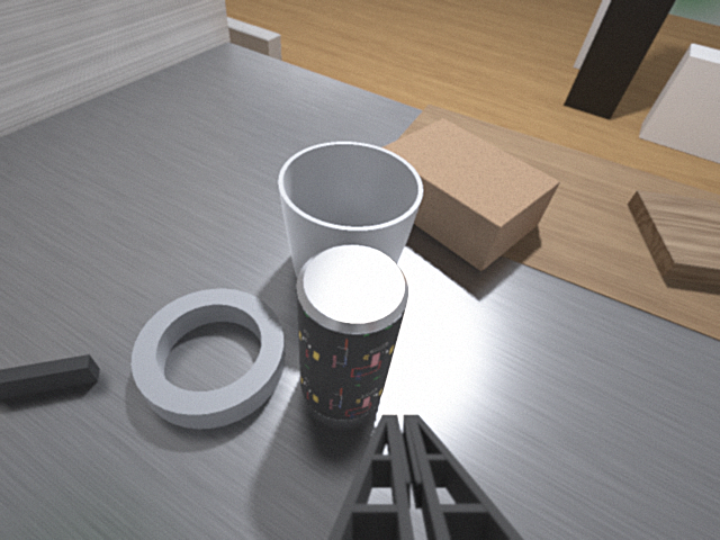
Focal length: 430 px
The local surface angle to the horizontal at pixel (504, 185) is 0°.
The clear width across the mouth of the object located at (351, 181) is 11.0 centimeters.
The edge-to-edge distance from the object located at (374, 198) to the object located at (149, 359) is 4.4 centimeters.
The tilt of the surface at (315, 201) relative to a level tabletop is 84°.
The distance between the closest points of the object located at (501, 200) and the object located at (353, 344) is 15.0 centimeters.
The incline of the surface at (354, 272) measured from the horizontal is 0°.
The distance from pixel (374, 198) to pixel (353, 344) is 21.4 centimeters.
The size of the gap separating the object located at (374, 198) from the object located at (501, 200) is 4.0 centimeters.
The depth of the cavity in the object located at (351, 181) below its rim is 9.5 centimeters.
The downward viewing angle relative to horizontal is 48°.
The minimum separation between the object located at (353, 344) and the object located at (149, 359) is 1.5 centimeters.
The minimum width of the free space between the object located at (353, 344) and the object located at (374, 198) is 3.5 centimeters.
